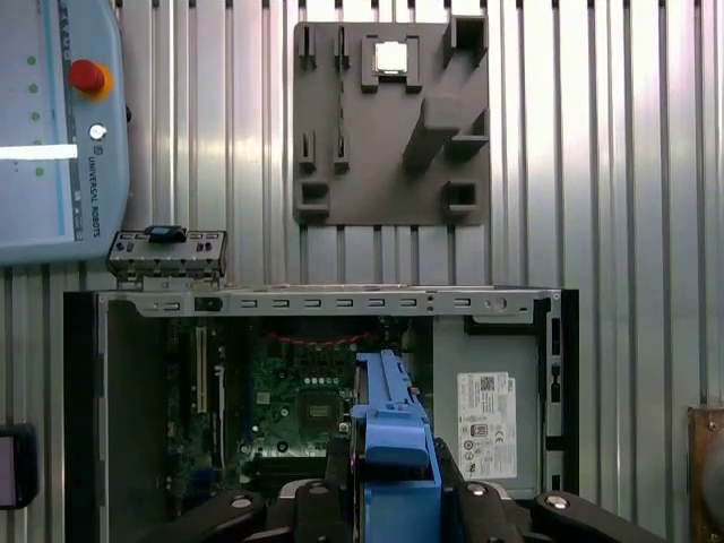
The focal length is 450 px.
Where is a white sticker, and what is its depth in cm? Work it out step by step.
Location: (485, 420)
Edges: (458, 425), (516, 425)
Size in the image = 516 - 458 = 58 px
True size ≈ 4.2 cm
Depth = focal length * true size / size in the image = 450 * 4.2 / 58 = 32.6 cm
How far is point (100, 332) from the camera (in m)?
0.310
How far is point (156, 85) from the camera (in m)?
0.479
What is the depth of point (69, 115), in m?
0.438
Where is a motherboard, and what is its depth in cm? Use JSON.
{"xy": [295, 389], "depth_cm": 46.2}
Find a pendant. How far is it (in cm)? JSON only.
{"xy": [55, 125], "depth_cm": 44.0}
